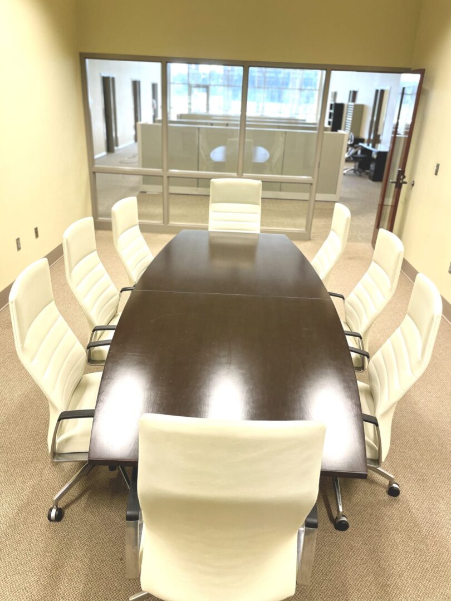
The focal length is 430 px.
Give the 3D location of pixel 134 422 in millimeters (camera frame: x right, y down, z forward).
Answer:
(-327, 436, 1560)

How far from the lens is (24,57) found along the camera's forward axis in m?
4.04

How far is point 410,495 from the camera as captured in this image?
7.33ft

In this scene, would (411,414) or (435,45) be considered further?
(435,45)

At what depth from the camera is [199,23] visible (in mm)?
5148

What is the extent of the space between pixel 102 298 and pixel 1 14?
8.91ft

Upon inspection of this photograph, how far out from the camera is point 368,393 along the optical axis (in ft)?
7.27

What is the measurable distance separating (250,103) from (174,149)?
1.15 meters

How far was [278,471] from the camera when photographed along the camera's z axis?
1.06m

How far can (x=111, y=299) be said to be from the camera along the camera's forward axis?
2861mm

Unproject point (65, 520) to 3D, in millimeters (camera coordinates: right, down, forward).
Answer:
(-738, 1016, 2012)

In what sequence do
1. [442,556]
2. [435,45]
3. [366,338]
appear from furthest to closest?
1. [435,45]
2. [366,338]
3. [442,556]

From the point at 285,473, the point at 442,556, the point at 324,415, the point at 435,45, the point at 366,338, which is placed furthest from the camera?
the point at 435,45

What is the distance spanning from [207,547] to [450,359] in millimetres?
2910

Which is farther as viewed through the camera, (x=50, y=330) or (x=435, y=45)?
(x=435, y=45)

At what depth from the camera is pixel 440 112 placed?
14.7ft

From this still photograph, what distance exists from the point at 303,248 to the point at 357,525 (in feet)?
13.7

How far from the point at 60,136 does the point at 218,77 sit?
2.09 metres

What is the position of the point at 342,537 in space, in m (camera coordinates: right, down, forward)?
(0.54, 1.09, 1.99)

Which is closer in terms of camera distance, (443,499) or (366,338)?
(443,499)

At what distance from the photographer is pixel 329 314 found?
2395 mm

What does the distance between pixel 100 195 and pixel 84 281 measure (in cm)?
395

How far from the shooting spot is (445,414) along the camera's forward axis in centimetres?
284
